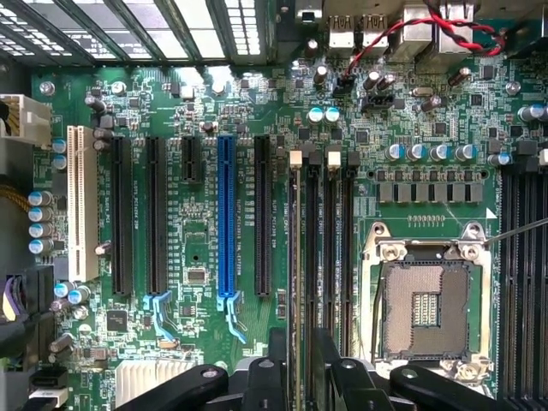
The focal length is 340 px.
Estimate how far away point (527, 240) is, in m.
0.194
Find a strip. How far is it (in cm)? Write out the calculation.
Location: (263, 170)
Edges: (263, 136), (263, 296)
Size in the image = 296 - 136 = 160 px
Actual size ≈ 9.0 cm
Distance from the camera = focal length * actual size / size in the image = 340 * 9.0 / 160 = 19.1 cm
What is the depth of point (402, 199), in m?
0.192
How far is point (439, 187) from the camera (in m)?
0.191
